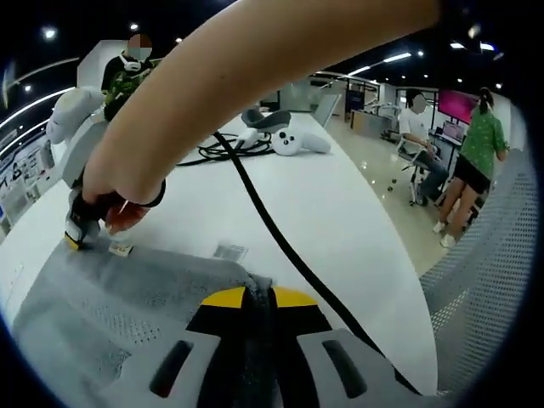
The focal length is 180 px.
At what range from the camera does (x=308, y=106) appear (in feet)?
17.857

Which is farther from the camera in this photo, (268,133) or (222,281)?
(268,133)

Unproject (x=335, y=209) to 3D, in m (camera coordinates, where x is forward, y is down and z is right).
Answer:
(0.214, 0.003, 0.086)

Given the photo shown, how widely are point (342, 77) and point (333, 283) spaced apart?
7.258 metres

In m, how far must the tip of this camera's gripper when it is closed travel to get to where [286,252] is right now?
0.035

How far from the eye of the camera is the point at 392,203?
1733mm

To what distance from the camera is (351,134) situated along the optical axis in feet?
14.420

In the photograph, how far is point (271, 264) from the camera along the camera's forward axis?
0.148 metres

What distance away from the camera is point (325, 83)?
16.997 feet

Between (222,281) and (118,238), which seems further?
(118,238)

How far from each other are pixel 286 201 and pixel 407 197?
8.005 ft

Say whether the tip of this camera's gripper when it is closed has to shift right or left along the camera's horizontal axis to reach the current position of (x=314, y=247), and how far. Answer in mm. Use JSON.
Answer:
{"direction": "right", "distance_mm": 47}

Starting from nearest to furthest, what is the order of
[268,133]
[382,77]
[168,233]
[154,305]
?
1. [154,305]
2. [168,233]
3. [268,133]
4. [382,77]

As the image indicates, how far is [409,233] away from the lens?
1312 millimetres

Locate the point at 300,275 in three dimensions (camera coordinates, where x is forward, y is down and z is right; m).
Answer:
(0.137, 0.056, 0.027)

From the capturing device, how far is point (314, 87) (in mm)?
5195

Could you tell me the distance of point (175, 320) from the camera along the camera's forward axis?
0.098m

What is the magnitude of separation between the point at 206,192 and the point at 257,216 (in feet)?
0.312

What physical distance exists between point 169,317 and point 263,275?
0.082 m

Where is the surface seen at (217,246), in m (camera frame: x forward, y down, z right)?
(0.164, 0.037, -0.047)

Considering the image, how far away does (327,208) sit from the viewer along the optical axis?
21.6cm

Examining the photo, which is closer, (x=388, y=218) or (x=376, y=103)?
(x=388, y=218)

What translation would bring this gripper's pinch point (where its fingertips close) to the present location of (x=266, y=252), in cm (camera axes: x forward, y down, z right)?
(3.6, -1.0, 0.2)

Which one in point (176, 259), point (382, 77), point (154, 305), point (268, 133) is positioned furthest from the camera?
point (382, 77)

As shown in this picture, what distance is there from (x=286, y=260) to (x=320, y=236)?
4.7 centimetres

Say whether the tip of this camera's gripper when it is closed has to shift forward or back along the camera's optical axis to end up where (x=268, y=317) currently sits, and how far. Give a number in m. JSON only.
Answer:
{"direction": "back", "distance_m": 0.024}

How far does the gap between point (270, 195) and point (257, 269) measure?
122 millimetres
